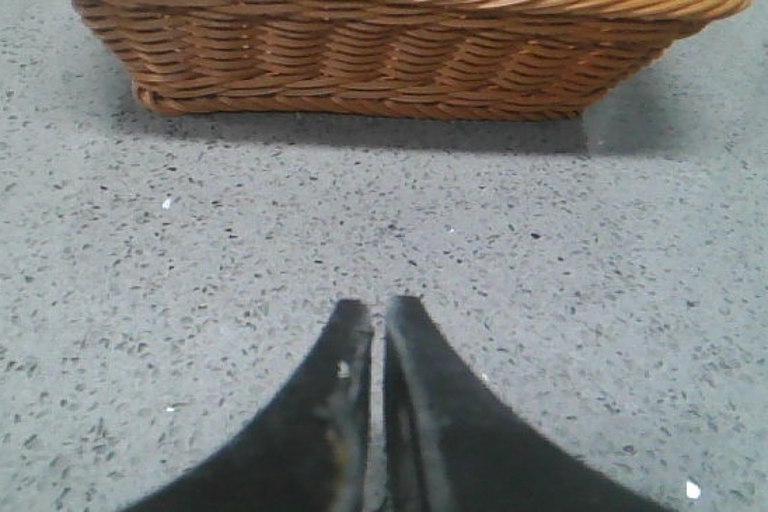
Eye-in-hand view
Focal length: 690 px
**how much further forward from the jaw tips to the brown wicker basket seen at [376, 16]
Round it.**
~0.11 m

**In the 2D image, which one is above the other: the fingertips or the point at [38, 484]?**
the fingertips

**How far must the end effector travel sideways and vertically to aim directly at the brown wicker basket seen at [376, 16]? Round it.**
0.00 m to the right, then 0.05 m up

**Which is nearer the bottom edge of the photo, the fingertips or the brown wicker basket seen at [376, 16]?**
the fingertips

